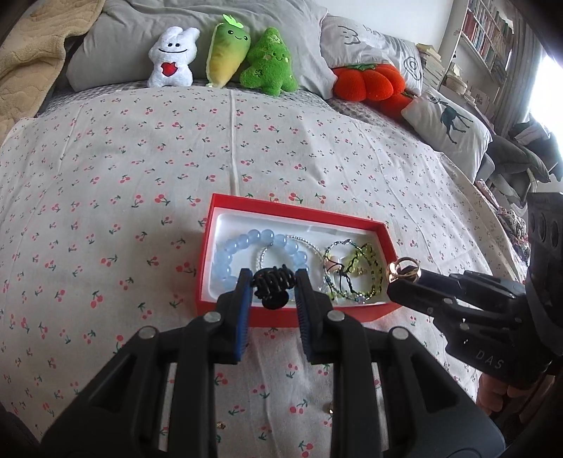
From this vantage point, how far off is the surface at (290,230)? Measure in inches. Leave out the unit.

8

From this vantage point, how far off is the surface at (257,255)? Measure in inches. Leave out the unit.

7

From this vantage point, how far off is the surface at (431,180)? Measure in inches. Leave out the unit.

17

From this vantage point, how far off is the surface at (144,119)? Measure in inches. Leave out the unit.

11

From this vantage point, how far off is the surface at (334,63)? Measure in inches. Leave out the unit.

26

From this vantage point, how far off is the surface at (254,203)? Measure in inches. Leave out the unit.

7

